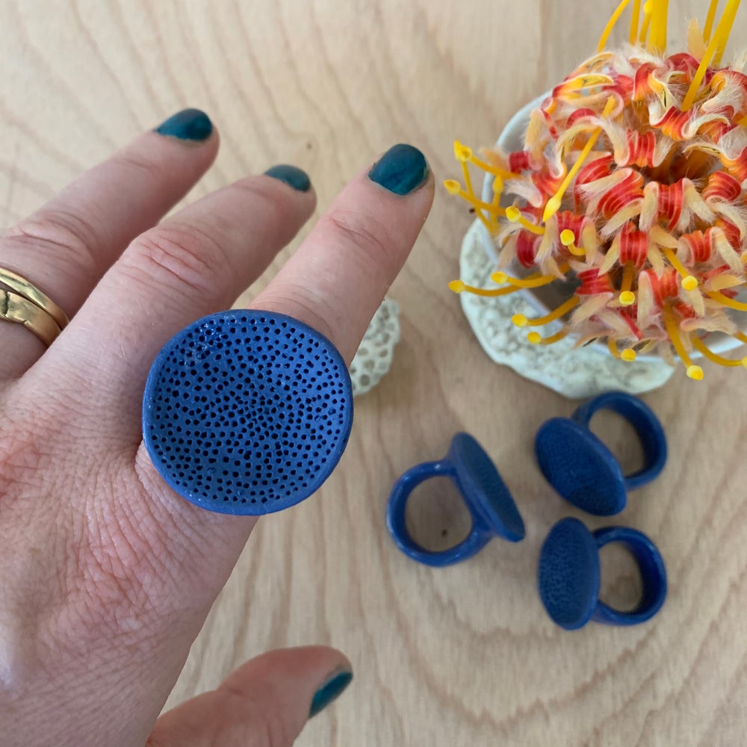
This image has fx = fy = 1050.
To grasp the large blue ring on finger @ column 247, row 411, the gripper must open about 4 centimeters.
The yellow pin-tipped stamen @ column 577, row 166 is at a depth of 21 centimeters.
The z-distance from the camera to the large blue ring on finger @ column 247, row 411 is 20 centimeters.
